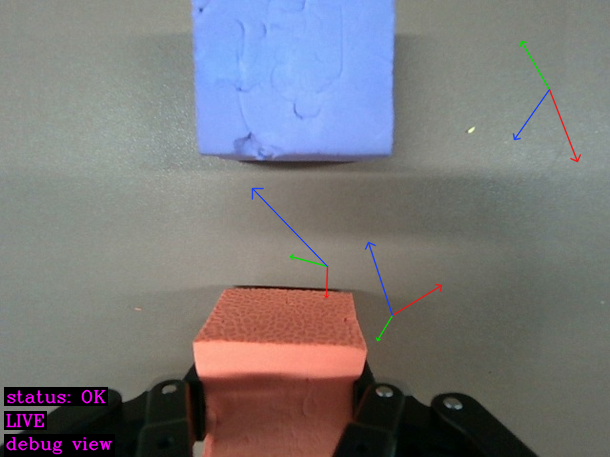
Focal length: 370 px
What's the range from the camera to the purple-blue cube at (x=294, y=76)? approximately 4.3 in
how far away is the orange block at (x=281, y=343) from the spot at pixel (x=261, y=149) approximately 2.5 in
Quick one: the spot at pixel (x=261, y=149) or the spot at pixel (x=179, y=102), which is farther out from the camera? the spot at pixel (x=179, y=102)
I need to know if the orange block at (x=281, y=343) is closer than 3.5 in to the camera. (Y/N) N
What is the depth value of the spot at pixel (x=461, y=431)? approximately 3.8 in
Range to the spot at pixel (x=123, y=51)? approximately 6.4 in
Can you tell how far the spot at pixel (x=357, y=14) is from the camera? approximately 4.2 in
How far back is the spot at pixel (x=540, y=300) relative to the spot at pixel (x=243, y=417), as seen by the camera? approximately 2.0 in
